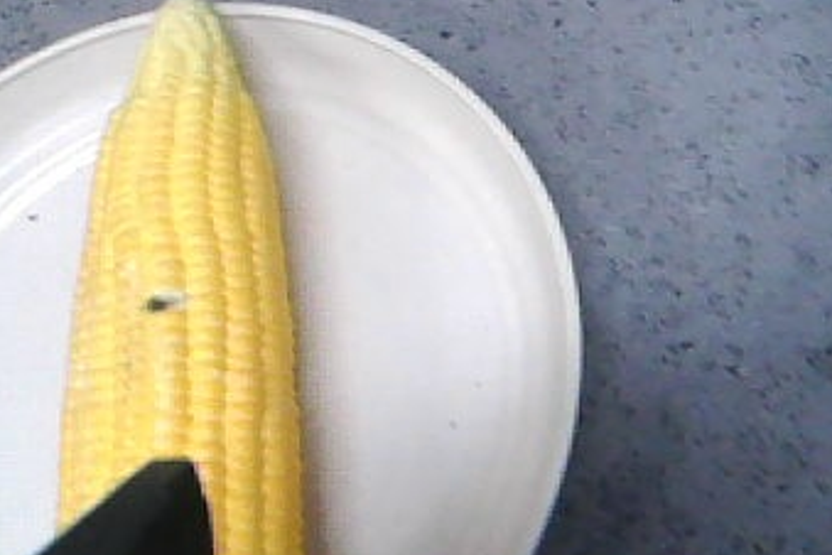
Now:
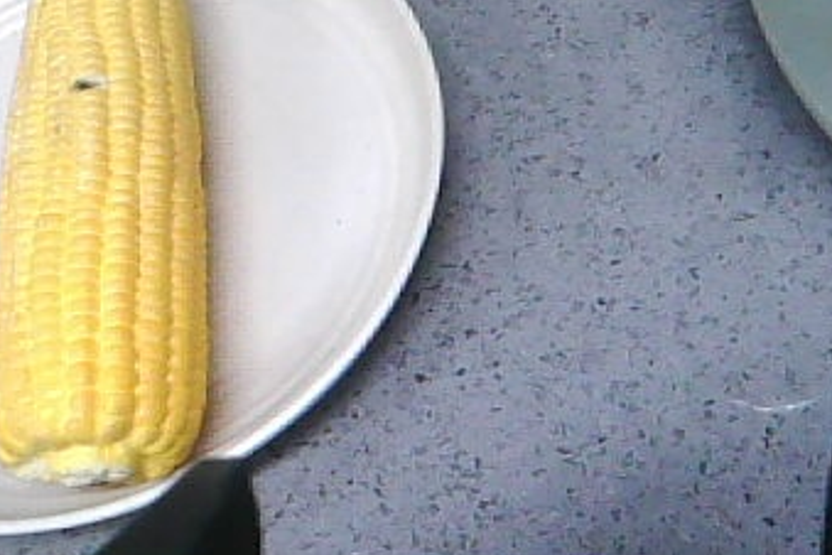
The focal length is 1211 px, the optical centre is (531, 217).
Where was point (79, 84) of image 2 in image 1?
[153, 303]
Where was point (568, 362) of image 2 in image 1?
out of view
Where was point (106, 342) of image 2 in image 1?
out of view
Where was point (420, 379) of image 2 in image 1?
out of view
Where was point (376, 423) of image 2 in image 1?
out of view
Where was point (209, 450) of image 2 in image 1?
out of view
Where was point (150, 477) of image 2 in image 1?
out of view
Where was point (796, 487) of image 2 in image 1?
out of view
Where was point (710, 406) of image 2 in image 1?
out of view
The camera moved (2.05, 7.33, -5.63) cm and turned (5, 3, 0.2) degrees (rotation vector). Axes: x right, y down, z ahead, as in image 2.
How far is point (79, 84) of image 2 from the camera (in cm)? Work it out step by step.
In image 1: (153, 303)
Lens distortion: small
Corrected for the turn = (153, 303) rotated by (-5, -3, -0.2) degrees = (78, 414)
Disparity in y = 414 - 84 = 330 px
Pixels from centre = 414 - 217 = 197 px
Depth = (focal length * move down - pixels from centre * move ahead) / disparity = (1211 * 7.33 - 197 * (-5.63)) / 330 = (8876.63 - (-1109.11)) / 330 = 9985.74 / 330 = 30.3 cm
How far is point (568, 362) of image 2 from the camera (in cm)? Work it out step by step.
In image 1: out of view, so can't triangulate
Depth by eye ≈ 31.5 cm
